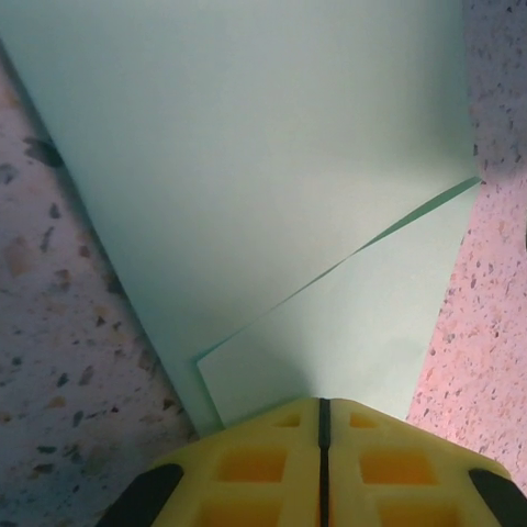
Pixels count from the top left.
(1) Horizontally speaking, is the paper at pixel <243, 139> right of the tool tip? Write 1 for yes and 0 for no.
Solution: 0
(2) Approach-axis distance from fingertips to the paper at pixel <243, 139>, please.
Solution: Approx. 0.011 m
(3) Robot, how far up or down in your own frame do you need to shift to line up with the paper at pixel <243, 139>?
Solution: Up: 0.057 m
